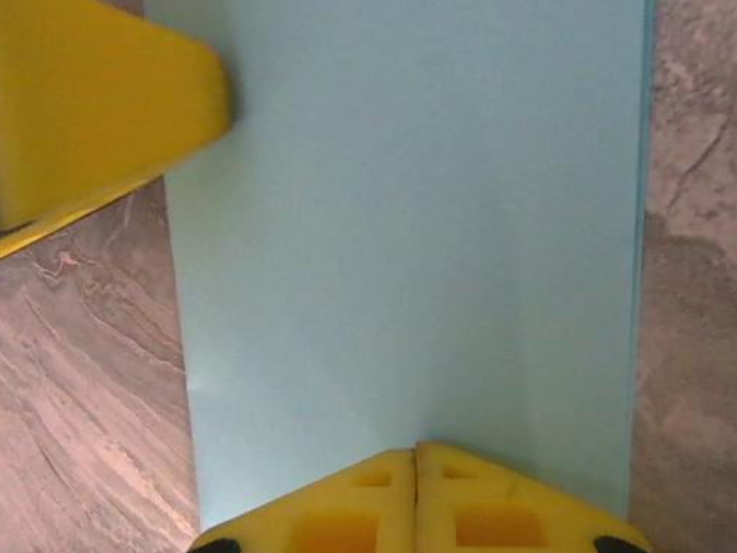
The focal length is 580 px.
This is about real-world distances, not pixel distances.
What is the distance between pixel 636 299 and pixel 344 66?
0.182ft

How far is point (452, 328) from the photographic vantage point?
0.087 m

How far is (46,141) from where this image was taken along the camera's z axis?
0.260ft

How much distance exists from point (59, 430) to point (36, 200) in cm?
14.8

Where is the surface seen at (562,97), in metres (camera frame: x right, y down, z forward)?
(0.024, -0.022, 0.068)

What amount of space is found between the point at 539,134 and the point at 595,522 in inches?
1.86

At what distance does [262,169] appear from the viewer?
0.352 ft

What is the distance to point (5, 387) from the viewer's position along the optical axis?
0.745ft

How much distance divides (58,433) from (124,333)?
0.235 ft

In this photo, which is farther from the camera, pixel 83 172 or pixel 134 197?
pixel 134 197

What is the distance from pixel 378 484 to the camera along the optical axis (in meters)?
0.081

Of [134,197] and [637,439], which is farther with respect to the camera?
[134,197]

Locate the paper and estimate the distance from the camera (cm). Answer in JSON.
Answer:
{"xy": [409, 199], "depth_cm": 8.7}

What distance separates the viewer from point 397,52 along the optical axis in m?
0.083

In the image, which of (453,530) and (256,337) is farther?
(256,337)

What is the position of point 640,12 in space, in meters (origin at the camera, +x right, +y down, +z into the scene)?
(0.030, -0.029, 0.061)

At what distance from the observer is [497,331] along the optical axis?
0.082 m

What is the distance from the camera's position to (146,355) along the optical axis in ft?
0.494
